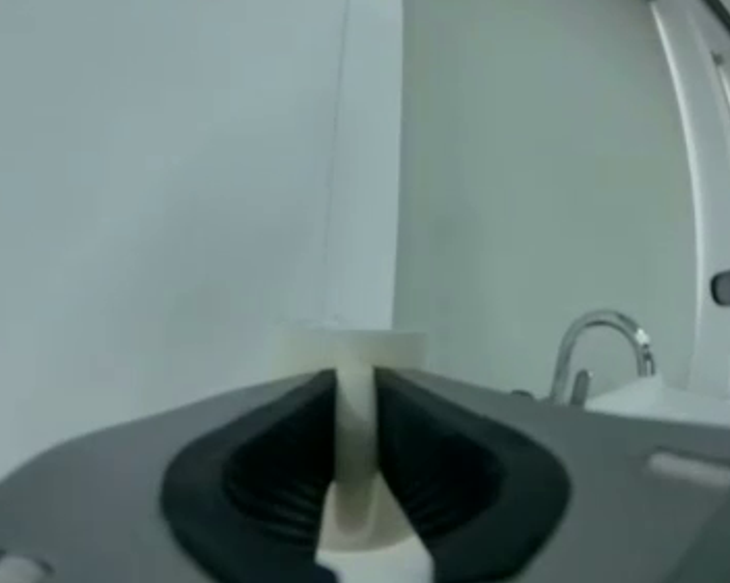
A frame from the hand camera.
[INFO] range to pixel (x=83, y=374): 34.0 cm
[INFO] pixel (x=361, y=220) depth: 48.3 cm
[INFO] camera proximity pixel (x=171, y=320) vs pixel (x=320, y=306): pixel (x=171, y=320)
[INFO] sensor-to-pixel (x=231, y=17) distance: 35.2 cm
